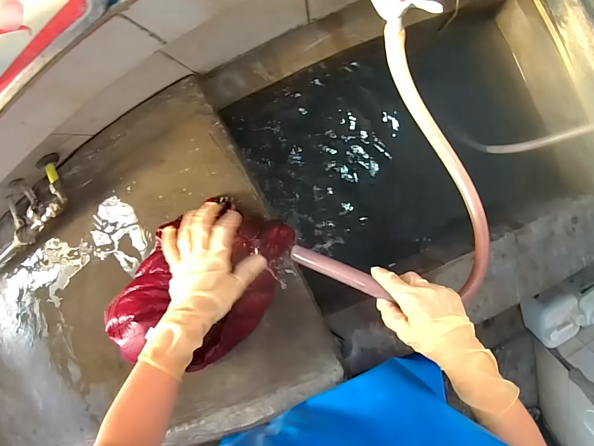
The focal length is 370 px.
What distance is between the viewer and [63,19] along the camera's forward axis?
205mm

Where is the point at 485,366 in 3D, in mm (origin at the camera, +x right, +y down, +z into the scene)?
(214, 154, 352)

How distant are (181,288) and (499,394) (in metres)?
0.408

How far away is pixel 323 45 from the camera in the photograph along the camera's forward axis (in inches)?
22.48

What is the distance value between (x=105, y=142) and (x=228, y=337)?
383 mm

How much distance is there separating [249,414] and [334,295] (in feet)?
0.879

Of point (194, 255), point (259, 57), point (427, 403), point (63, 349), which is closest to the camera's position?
point (427, 403)

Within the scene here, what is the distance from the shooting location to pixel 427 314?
1.247 feet

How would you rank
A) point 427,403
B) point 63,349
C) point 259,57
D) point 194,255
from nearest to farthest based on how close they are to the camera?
point 427,403 < point 194,255 < point 259,57 < point 63,349

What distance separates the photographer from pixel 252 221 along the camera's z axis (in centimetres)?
55.8

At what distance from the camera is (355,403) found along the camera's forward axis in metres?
0.475

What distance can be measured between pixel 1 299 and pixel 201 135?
612 millimetres

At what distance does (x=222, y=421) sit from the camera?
0.609 m

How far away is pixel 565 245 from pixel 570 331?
27.56 inches

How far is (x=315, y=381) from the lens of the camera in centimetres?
59.1

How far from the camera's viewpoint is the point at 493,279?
24.23 inches

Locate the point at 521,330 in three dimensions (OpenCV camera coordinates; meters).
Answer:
(0.936, 0.417, 1.282)

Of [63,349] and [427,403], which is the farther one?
[63,349]

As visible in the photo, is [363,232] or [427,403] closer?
[427,403]

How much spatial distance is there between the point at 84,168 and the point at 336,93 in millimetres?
505

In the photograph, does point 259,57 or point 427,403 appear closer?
point 427,403

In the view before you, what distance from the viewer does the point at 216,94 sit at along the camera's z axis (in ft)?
1.955

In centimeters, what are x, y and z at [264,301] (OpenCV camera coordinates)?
(-5.1, 12.1, 56.5)
